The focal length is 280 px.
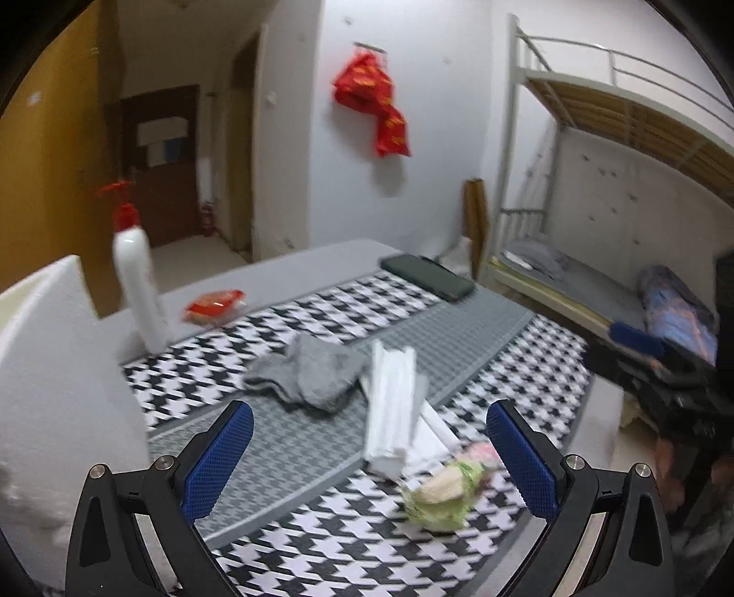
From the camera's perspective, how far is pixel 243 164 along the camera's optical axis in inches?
84.69

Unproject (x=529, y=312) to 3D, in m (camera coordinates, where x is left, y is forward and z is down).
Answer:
(-0.258, 0.403, -0.012)

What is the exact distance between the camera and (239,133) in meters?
1.965

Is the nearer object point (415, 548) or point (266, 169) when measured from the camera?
point (415, 548)

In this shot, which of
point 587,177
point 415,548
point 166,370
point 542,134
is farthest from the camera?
point 542,134

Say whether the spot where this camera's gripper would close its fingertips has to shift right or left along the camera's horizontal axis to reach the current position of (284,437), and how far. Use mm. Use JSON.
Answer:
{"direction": "left", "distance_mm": 68}

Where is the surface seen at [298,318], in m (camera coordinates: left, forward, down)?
(0.088, 0.346, -0.001)

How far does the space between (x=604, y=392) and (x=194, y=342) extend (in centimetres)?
50.7

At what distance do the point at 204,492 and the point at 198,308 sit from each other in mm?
313

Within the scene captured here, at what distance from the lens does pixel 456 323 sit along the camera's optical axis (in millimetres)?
359

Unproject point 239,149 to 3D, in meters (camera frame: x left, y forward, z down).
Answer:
(1.196, 2.055, -1.564)

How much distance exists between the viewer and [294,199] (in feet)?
4.481

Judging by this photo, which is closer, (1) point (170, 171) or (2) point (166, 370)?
(2) point (166, 370)

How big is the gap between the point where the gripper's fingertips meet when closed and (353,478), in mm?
95

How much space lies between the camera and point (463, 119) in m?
1.616

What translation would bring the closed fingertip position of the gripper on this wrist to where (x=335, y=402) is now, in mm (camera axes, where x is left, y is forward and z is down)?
(28, 94, 34)

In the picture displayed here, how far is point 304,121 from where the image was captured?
108.5 cm

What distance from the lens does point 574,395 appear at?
0.251m

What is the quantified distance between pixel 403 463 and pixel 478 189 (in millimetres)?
2345

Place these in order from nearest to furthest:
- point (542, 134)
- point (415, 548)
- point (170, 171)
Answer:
point (415, 548), point (542, 134), point (170, 171)

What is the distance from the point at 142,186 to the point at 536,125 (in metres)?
4.067

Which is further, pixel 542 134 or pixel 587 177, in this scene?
pixel 542 134

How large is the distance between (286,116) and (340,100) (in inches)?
14.00

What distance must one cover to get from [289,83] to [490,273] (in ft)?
4.879

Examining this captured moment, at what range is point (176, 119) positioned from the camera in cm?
211.5

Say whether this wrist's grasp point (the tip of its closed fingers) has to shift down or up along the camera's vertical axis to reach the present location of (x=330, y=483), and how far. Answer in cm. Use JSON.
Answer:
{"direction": "down", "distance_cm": 8.2}

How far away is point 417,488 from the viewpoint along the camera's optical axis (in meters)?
0.144
